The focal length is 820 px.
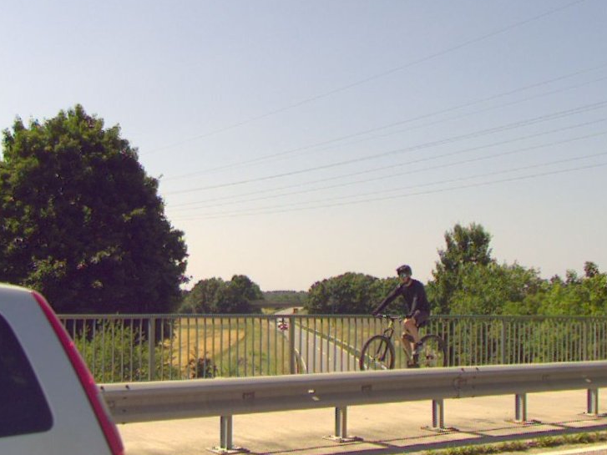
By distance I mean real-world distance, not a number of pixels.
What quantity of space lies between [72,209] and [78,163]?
2281mm

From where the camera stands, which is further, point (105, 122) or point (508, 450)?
point (105, 122)

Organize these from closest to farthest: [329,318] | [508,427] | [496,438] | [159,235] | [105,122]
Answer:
[496,438] → [508,427] → [329,318] → [105,122] → [159,235]

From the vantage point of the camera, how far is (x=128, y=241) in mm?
39089

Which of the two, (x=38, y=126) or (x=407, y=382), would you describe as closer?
(x=407, y=382)

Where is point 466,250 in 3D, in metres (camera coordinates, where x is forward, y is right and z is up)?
(67.90, 12.41, -1.84)

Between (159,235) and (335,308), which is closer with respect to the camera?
(335,308)

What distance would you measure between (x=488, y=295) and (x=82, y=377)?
5435 centimetres

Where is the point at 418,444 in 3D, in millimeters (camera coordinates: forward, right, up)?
(7590, 1004, -1884)

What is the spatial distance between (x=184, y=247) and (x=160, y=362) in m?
52.4

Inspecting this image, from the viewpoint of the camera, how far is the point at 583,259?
4341cm

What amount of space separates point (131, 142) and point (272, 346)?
138 feet

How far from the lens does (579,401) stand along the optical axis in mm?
10879

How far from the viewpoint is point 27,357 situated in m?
2.60

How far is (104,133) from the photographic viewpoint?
4085 centimetres

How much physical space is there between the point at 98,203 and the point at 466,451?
109 ft

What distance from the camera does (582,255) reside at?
43.3 meters

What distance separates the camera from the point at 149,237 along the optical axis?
4200 centimetres

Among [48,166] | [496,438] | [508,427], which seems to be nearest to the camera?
[496,438]

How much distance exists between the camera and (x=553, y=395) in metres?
11.6

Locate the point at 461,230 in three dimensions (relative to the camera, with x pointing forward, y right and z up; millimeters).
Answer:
(69228, 12248, -371)

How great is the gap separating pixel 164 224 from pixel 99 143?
5.65 m

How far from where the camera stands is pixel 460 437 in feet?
26.1
